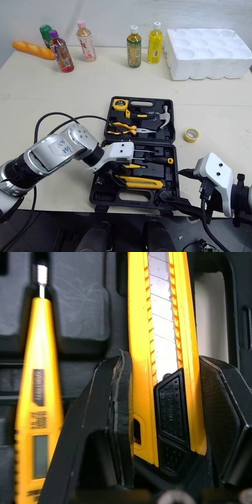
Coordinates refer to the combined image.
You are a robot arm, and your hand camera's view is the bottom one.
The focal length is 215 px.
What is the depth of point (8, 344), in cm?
8.7
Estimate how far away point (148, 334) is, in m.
0.101
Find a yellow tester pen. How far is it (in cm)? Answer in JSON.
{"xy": [35, 410], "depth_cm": 8.3}
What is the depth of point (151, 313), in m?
0.103
